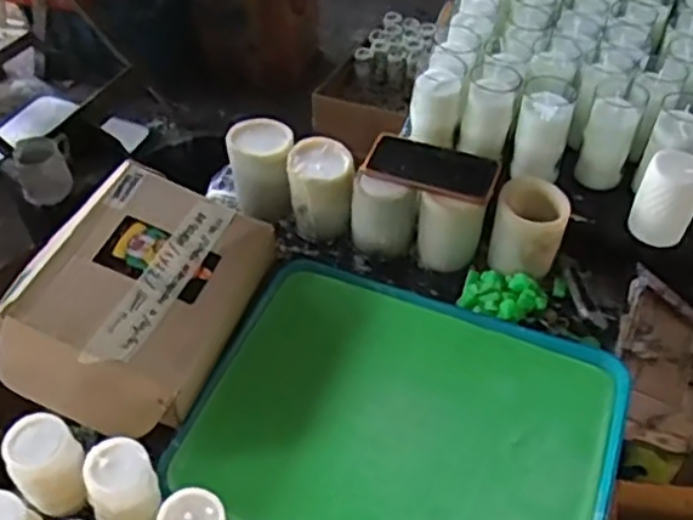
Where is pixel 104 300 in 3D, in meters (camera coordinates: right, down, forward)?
(-0.257, 0.043, 0.807)

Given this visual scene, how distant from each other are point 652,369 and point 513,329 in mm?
462

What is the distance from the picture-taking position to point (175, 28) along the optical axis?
2.057 m

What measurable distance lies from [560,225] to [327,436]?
0.365 meters

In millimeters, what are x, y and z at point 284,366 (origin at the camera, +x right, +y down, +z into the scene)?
(-69, 119, 848)

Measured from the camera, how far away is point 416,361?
0.851m

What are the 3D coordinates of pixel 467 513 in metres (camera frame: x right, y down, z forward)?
(0.121, 0.252, 0.747)

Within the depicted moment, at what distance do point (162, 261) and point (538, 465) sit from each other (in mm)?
464

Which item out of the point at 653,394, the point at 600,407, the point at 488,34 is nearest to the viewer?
the point at 600,407

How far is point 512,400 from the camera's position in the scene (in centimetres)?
82.9

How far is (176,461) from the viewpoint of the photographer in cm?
76.9

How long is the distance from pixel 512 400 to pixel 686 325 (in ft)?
1.981

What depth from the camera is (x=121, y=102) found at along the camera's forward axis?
2100 millimetres

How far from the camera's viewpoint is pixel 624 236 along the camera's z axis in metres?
0.961

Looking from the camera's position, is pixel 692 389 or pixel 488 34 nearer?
pixel 488 34

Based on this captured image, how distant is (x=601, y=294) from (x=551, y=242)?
0.122 m

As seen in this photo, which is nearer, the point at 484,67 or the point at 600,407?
the point at 600,407

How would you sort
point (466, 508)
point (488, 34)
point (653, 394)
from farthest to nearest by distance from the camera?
point (653, 394) → point (488, 34) → point (466, 508)

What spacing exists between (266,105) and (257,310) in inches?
54.86

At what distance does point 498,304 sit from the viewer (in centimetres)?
91.5

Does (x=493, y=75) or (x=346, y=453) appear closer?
(x=346, y=453)

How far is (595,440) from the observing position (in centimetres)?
80.8

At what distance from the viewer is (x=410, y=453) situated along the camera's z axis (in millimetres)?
782
